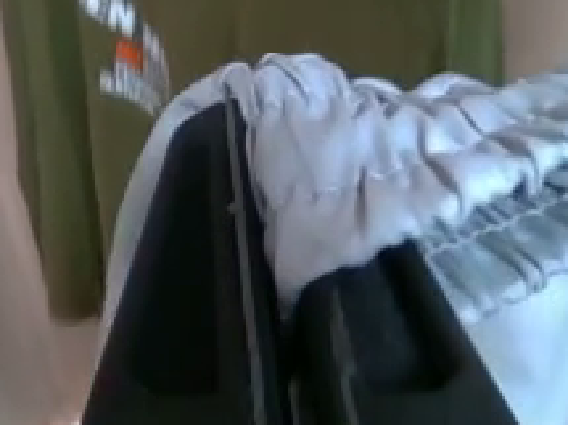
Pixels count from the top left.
Looking through the camera, the spot at <558, 27> is about 85.2 cm away.
The camera depth at the spot at <545, 38> is 85.2 cm.
In this image, the depth of the spot at <11, 304> is roughly 78.8 cm.
